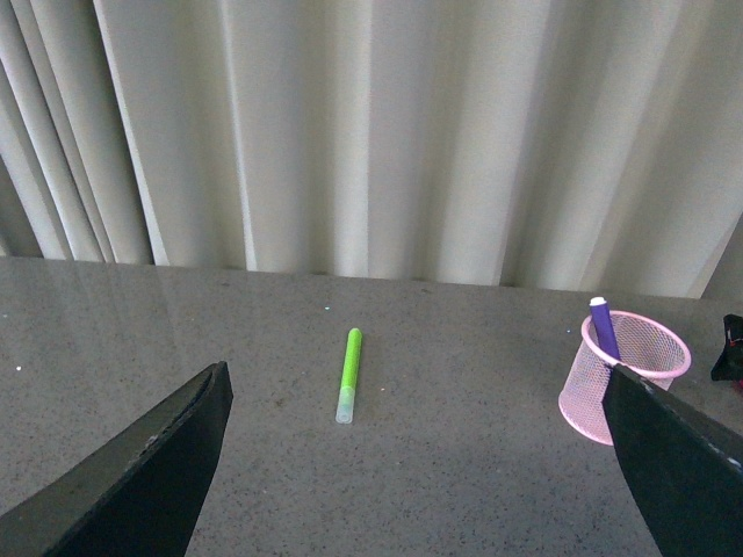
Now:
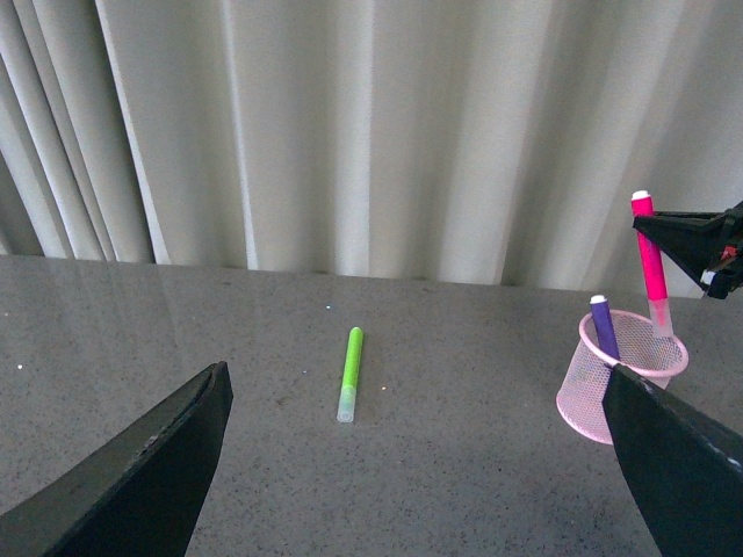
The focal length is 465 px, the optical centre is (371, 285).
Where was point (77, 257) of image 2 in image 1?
[76, 258]
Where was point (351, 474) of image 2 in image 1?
[349, 475]
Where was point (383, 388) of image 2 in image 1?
[382, 389]
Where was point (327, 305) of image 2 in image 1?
[326, 306]
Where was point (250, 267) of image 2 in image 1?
[249, 268]
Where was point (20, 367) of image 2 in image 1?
[19, 368]
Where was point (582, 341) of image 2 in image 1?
[584, 342]
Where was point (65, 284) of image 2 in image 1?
[64, 286]
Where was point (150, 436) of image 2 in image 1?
on the gripper
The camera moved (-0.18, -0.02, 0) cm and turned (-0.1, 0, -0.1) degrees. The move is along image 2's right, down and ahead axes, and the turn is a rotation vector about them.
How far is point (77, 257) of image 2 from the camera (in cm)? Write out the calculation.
Match in image 1: (76, 258)
Lens distortion: small
Corrected for the turn = (76, 258) rotated by (0.1, 0, 0.1) degrees = (76, 257)
Parallax in x = 76 - 77 = -1 px, too small to triangulate
Depth ≈ 69.8 cm
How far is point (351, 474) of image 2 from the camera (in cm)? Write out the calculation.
Match in image 1: (349, 475)
Lens distortion: small
Corrected for the turn = (349, 475) rotated by (0.1, 0, 0.1) degrees = (349, 474)
Parallax in x = 349 - 351 = -2 px, too small to triangulate
Depth ≈ 39.2 cm
